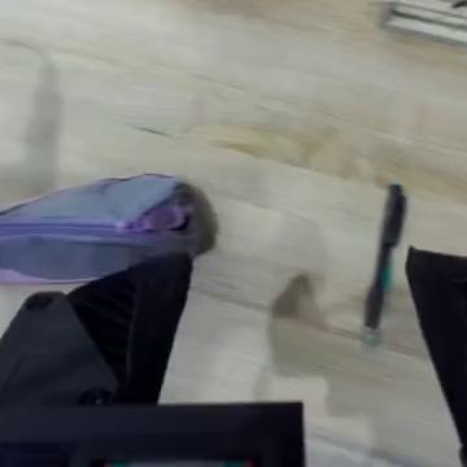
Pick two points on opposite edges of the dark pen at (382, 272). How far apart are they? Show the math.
Real size ≈ 14.3 cm
Opposite edges: (368, 344), (400, 185)
Apparent size = √((400 - 368)² + (344 - 185)²) = 162 px
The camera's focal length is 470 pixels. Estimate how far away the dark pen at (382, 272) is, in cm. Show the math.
Depth = focal length · real size / apparent size = 470 · 14.3 / 162 = 41.5 cm
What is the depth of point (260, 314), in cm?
42.1
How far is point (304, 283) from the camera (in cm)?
42.2
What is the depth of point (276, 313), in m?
0.42
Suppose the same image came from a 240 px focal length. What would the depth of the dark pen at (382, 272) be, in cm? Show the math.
Depth = focal length · real size / apparent size = 240 · 14.3 / 162 = 21.2 cm
